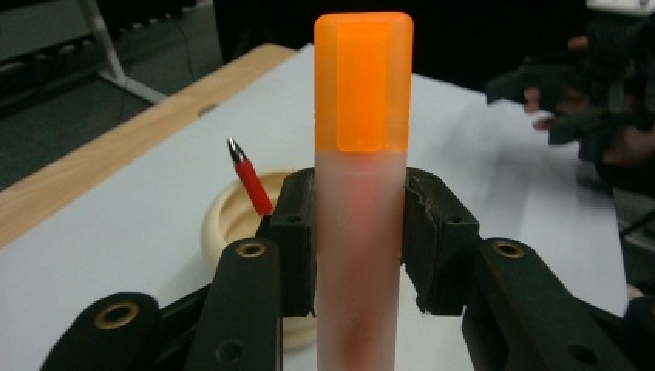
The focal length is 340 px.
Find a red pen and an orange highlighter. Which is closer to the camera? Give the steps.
Red pen: at (254, 186), depth ≈ 21.8 cm
Orange highlighter: at (362, 40), depth ≈ 7.3 cm
Comparison: 7.3 < 21.8
Closer to the camera: orange highlighter
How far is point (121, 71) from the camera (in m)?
1.608
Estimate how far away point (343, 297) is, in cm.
8.9
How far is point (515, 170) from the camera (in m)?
0.416
